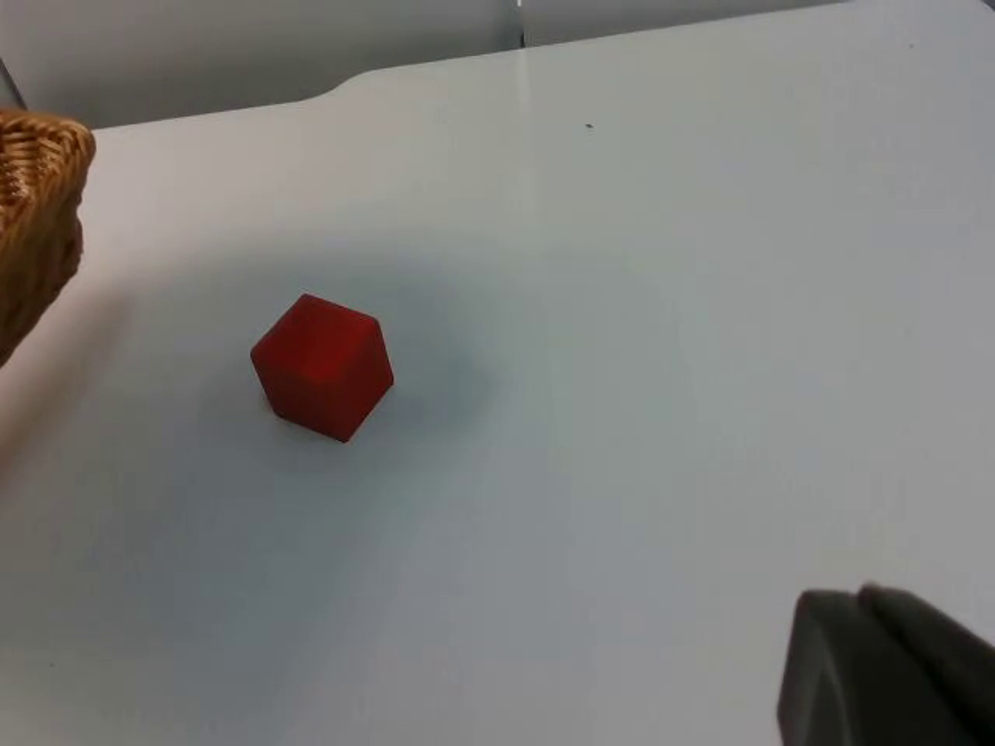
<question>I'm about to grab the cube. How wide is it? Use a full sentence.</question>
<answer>Side to side, the width of the cube is about 7 cm.</answer>
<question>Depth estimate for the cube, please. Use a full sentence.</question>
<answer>The camera is separated from the cube by 47 cm.</answer>
